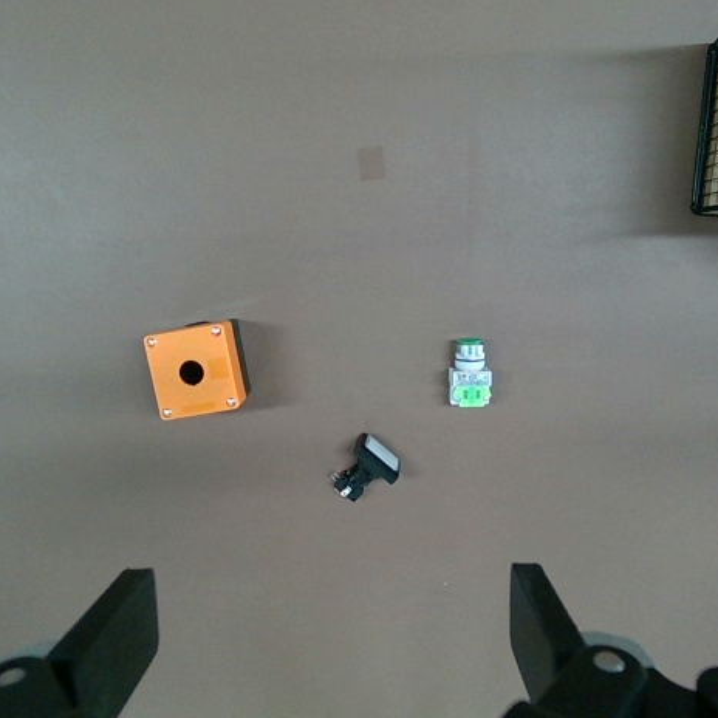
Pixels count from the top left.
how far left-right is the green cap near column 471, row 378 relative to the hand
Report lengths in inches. Right by 4.0 in
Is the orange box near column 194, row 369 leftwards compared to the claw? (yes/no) Yes
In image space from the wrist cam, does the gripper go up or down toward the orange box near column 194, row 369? Up
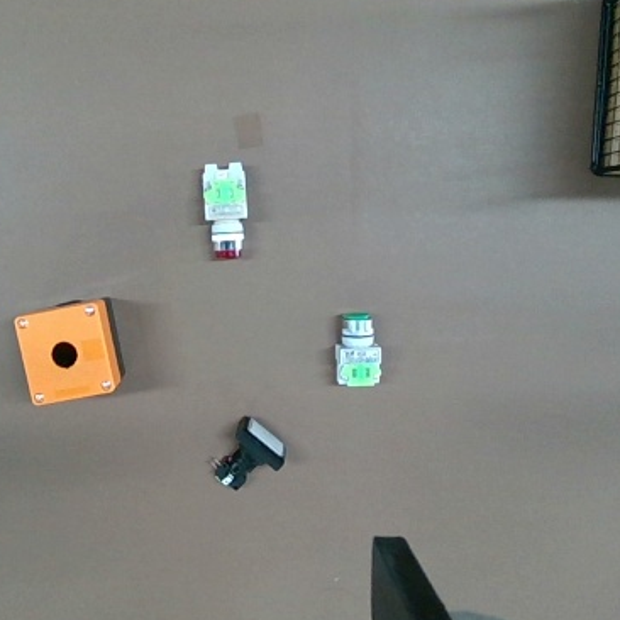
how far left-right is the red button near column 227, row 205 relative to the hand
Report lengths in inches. Right by 0.5 in
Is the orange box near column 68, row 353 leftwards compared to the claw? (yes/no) Yes
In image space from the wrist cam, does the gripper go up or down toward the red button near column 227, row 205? Up
